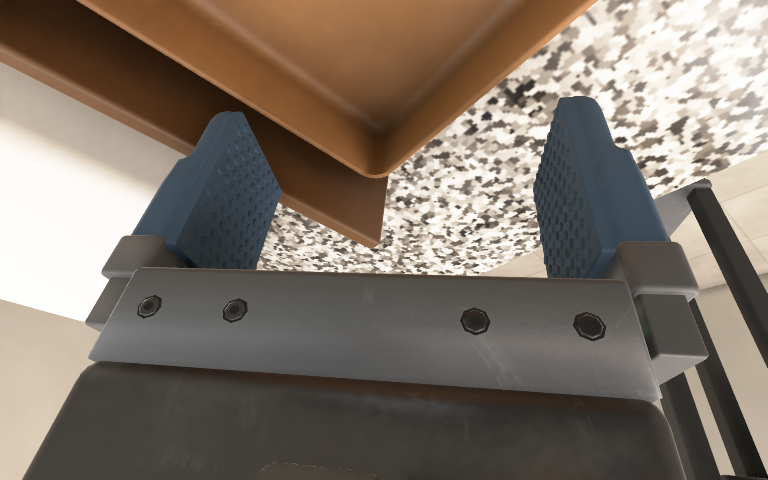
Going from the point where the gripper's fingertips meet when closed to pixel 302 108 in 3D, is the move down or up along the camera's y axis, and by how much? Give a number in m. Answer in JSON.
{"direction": "up", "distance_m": 0.025}

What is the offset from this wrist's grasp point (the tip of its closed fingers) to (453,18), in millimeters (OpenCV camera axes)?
(21, -51, 10)

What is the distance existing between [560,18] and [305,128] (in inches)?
3.78

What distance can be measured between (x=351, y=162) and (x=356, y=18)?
0.054m

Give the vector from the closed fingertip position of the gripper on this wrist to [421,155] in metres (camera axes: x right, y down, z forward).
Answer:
(0.016, -0.016, 0.077)

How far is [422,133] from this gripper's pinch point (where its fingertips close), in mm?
27

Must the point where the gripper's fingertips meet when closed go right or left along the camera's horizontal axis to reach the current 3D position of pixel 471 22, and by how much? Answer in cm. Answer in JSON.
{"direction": "right", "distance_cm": 2.8}

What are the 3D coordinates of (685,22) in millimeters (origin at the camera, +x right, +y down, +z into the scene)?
(112, -81, 139)

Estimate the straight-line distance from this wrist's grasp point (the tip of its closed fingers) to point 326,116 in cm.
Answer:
5.3

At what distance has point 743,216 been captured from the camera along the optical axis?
130.1 cm

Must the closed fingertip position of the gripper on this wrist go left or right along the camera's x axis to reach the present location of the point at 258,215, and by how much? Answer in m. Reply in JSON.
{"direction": "left", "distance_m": 0.048}

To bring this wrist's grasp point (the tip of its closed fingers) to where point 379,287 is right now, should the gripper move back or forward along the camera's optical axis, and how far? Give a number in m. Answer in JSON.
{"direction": "back", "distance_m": 0.059}

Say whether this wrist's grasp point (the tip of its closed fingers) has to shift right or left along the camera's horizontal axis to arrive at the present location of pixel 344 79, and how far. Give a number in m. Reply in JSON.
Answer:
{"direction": "left", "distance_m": 0.021}

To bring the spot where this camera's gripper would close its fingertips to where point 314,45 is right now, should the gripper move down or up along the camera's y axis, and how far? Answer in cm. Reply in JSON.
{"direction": "up", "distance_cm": 4.8}

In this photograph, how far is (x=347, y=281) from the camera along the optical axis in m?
0.070

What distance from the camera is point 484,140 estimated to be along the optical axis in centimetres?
19.2

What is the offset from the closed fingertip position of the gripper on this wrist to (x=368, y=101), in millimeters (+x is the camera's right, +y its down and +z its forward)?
(-11, -33, 42)

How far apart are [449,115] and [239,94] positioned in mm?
78

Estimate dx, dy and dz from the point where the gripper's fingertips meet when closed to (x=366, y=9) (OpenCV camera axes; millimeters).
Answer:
(-11, -55, 10)

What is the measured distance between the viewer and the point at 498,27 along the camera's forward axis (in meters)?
0.135
